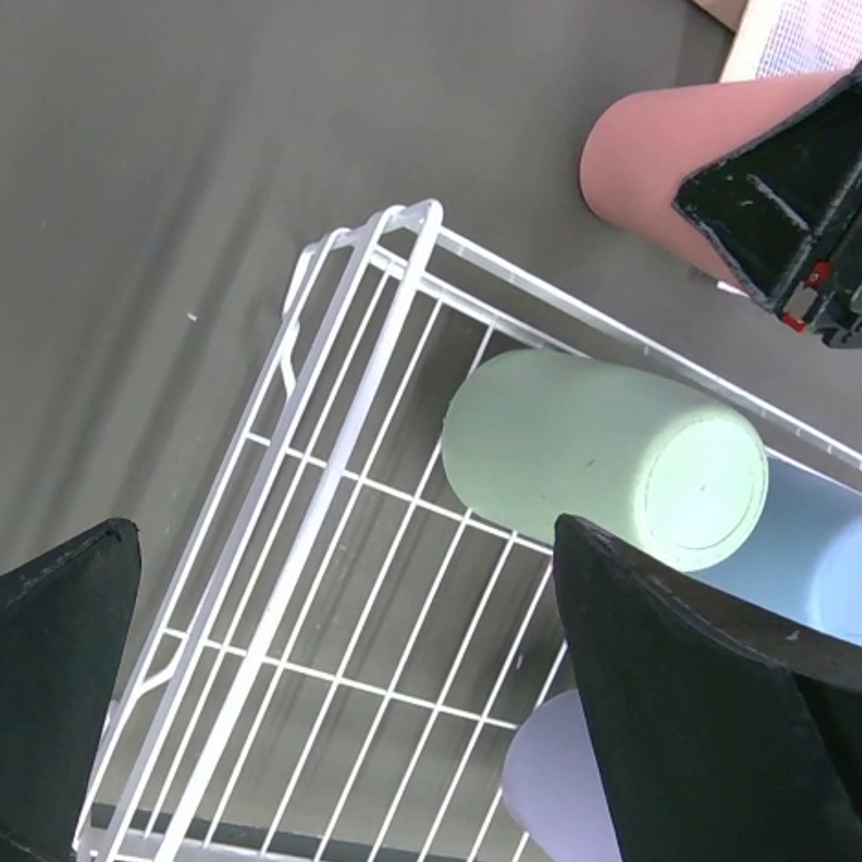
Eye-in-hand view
Q: After turning the printed photo 180 degrees, which side of the light blue cup at pixel column 829, row 559 is the pale green cup at pixel column 552, row 432 on, right or left? Return JSON.
A: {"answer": "right"}
Q: If the pale green cup at pixel column 552, row 432 tows the light blue cup at pixel column 829, row 559 behind it, which way is the pair heading in the image, left or right? Return JSON.
A: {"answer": "left"}
